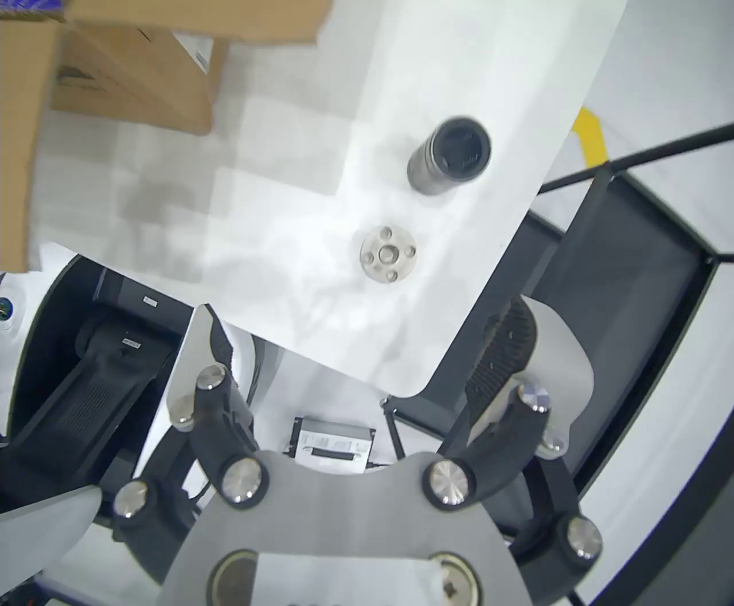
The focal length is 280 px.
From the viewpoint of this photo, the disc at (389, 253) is 27.8 cm away.
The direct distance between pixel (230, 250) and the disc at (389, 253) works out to 16.4 cm.
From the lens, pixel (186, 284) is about 28.8 cm away.
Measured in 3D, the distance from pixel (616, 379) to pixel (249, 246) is 78.9 cm.
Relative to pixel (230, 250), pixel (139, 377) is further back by 32.7 cm.
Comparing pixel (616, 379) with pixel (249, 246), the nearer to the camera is pixel (249, 246).
